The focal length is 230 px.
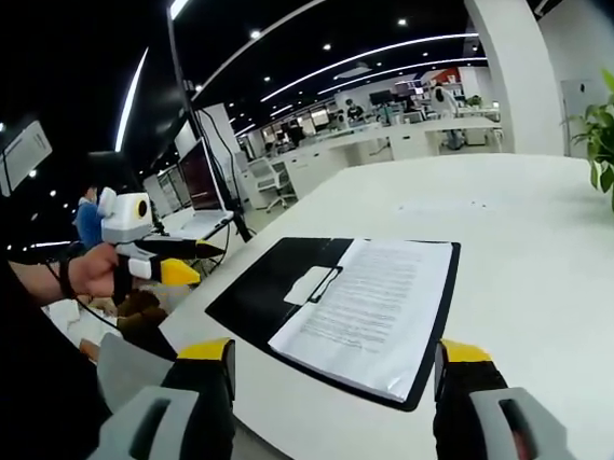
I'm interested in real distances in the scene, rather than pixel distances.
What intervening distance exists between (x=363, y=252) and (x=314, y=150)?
9.114 ft

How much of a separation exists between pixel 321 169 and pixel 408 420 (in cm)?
279.6

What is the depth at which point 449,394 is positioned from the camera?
71 mm

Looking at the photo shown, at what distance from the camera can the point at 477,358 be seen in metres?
0.08

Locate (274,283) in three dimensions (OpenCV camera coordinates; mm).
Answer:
(-72, 116, 484)

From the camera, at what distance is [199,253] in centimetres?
31.6

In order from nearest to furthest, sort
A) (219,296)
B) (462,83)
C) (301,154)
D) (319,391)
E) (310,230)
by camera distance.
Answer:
(319,391) < (219,296) < (310,230) < (301,154) < (462,83)

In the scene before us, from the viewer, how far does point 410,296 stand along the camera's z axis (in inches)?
11.74

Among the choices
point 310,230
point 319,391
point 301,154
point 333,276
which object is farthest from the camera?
point 301,154

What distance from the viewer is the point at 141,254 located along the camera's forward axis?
223mm

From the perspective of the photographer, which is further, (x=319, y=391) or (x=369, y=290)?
(x=369, y=290)

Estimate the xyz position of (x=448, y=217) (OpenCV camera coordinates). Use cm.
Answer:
(32.3, -3.5, 45.4)

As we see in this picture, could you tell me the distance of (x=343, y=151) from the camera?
2.96m

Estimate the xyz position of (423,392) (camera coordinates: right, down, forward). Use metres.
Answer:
(0.121, 0.174, 0.175)

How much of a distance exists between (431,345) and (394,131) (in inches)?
103.00

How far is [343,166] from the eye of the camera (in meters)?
2.97

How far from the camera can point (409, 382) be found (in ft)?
0.61

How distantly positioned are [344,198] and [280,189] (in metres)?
2.69

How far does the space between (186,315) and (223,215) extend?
11.88 inches

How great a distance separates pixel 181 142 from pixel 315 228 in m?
4.86

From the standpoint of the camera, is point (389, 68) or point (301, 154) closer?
point (301, 154)

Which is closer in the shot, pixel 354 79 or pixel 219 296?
pixel 219 296

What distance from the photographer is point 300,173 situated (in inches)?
117.86
